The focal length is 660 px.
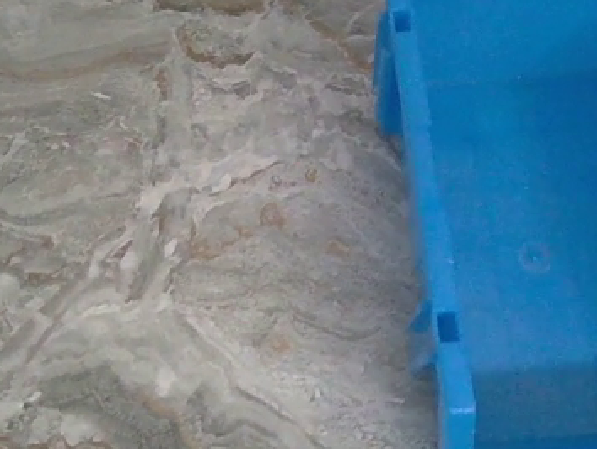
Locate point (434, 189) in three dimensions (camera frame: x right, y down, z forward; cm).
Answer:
(5.5, -1.4, 27.0)

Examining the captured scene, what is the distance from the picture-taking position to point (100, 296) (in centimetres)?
37.9

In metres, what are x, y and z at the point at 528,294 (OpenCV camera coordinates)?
(0.124, 0.037, 0.363)

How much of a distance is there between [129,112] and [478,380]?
259 mm

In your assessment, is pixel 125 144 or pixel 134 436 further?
pixel 125 144

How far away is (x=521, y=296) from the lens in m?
0.363

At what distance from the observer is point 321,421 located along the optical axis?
1.160ft

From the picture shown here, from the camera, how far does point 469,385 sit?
25.0 cm

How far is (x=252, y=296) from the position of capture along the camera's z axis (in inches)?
14.75

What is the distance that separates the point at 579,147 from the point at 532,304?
0.320ft

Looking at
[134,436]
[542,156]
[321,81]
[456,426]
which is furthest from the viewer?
[321,81]

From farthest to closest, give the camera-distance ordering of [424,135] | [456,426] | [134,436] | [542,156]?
[542,156]
[134,436]
[424,135]
[456,426]

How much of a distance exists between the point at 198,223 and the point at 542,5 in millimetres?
219

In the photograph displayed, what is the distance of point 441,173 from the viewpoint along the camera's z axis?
1.262ft

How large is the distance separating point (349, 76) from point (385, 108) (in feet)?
0.162

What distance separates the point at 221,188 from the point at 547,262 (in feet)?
0.618

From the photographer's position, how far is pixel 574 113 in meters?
0.390

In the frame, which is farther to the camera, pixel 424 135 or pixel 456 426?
pixel 424 135

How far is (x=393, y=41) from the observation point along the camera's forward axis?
292 mm

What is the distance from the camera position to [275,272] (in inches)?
14.87

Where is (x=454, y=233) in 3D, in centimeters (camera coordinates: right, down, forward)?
(8.7, 0.5, 37.4)

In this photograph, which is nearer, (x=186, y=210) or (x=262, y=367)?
(x=262, y=367)

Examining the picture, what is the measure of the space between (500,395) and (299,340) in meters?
0.108
